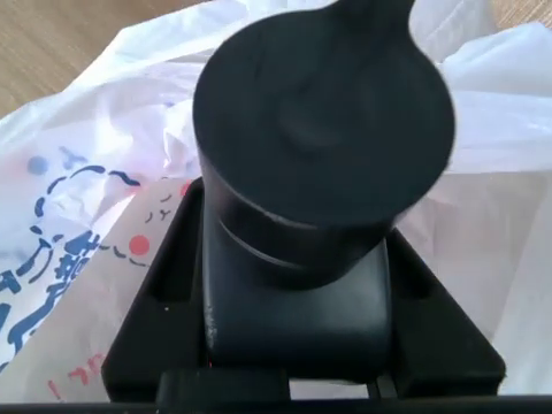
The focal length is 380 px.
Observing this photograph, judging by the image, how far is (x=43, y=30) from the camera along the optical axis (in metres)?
0.269

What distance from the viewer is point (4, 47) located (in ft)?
0.846

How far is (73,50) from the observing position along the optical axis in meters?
0.267

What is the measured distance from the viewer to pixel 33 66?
256 mm

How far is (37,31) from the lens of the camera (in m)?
0.268

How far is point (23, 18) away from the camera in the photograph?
0.270 m
